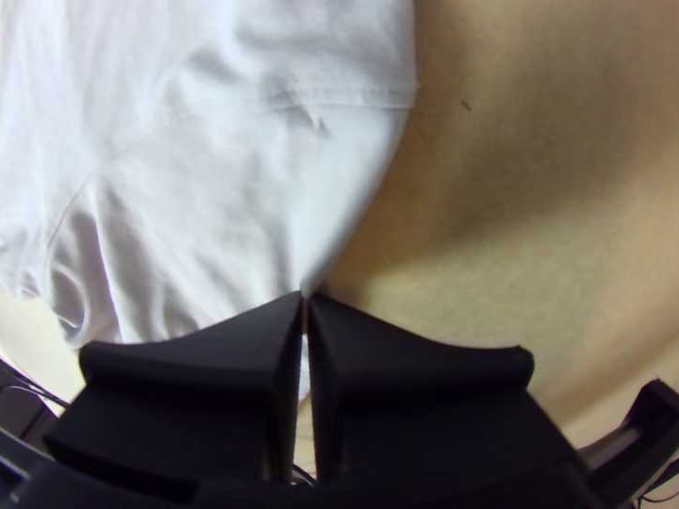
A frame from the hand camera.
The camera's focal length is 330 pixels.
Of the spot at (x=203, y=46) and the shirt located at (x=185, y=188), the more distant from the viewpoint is the shirt located at (x=185, y=188).
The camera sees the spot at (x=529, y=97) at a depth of 3.2 inches.
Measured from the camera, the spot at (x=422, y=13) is 2.8 inches away.
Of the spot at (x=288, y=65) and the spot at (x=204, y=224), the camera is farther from the spot at (x=204, y=224).
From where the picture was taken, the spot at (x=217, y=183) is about 3.9 inches away.
